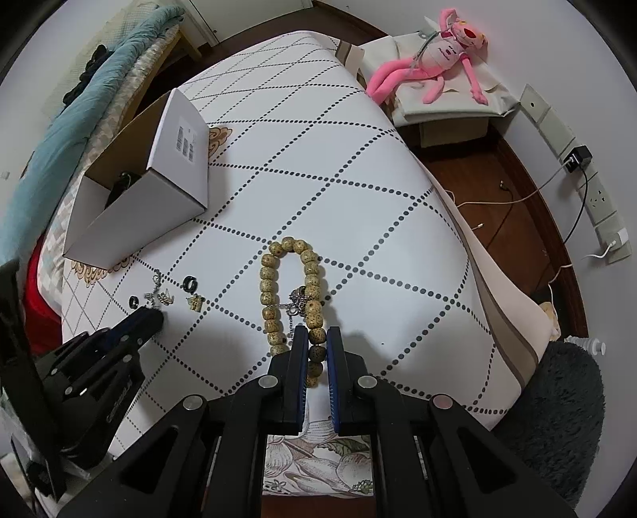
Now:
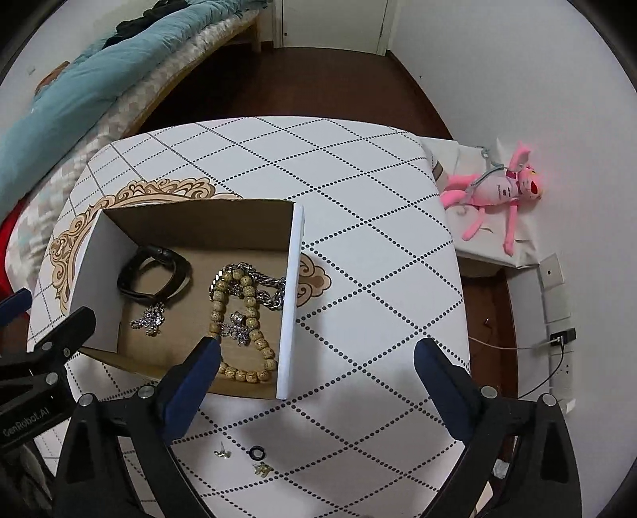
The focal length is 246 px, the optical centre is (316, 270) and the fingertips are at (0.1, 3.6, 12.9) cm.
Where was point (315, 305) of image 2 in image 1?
[222, 148]
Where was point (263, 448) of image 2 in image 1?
[193, 277]
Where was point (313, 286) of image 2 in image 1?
[220, 139]
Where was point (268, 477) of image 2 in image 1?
[202, 312]
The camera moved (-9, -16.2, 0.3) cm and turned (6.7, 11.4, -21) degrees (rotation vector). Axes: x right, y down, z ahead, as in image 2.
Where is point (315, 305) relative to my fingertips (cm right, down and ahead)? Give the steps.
In image 1: (222, 148)
Lens distortion: too large to triangulate
Depth ≈ 20.8 cm
Right of the camera = (x − centre x) × depth / focal length = (315 − 316) × 20.8 / 246 = -0.1 cm
Down from the camera = (y − centre y) × depth / focal length = (305 − 270) × 20.8 / 246 = 3.0 cm
Offset = (right, down, depth) − fingertips = (-0.1, 3.0, 20.8) − (0.1, 3.6, 12.9) = (-0.2, -0.6, 7.9) cm
If I closed now, would that point be between the fingertips? no
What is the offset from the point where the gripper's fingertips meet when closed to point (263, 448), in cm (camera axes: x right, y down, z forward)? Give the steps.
In image 1: (193, 277)
Lens distortion: too large to triangulate
Depth ≈ 15.9 cm
Right of the camera ≈ -4.3 cm
Down from the camera ≈ 14.5 cm
Offset = (right, down, depth) − fingertips = (-4.3, 14.5, 15.9) − (0.1, 3.6, 12.9) = (-4.4, 10.9, 3.0) cm
If I closed now, would that point be between the fingertips? no
